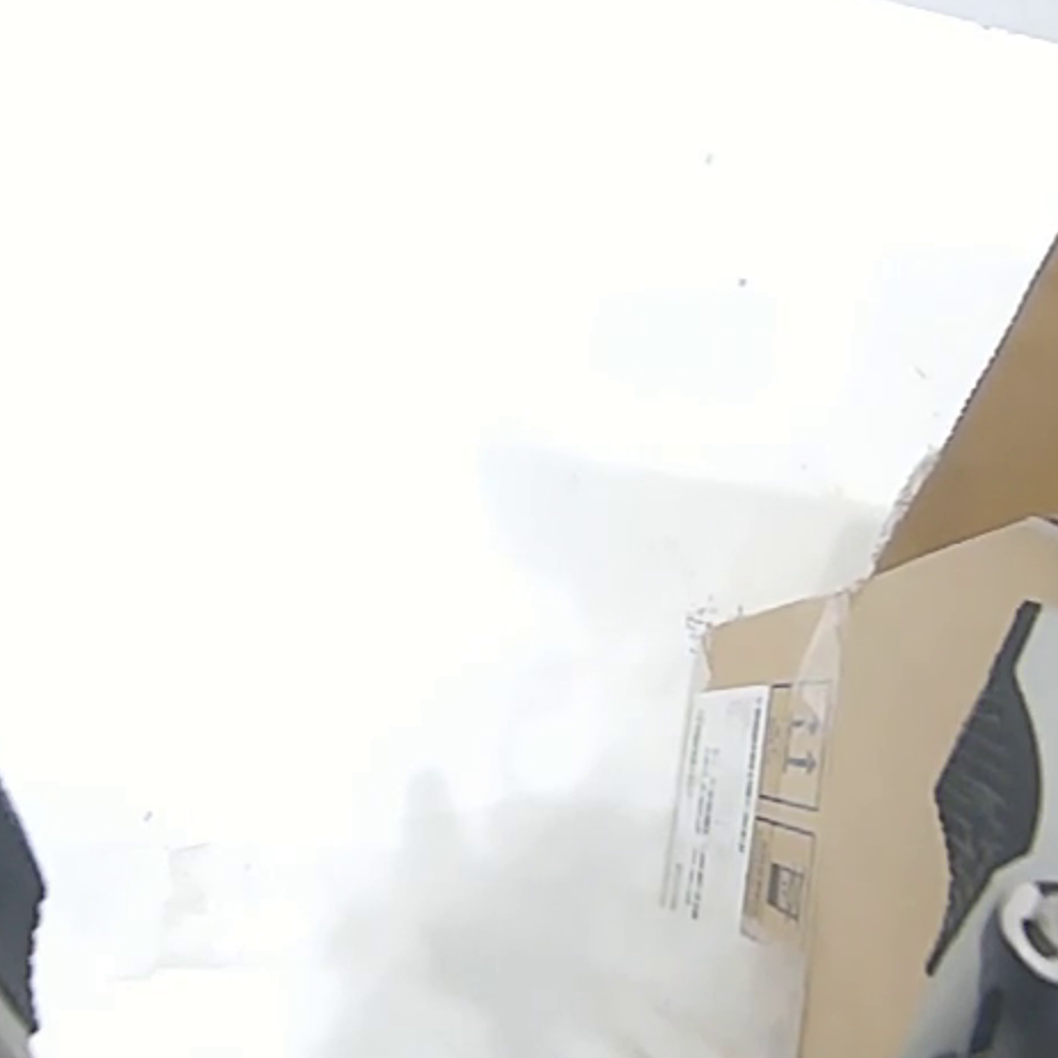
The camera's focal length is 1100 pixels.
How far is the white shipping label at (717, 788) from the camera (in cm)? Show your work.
Physical size ≈ 8.4 cm
Edges: (700, 919), (731, 688)
Size in the image = √((731 − 700)² + (919 − 688)²) = 233 px
Depth = focal length × physical size ÷ size in the image = 1100 × 8.4 ÷ 233 = 39.7 cm
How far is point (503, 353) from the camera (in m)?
0.432
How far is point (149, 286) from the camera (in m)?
0.429
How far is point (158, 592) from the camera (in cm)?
41.5
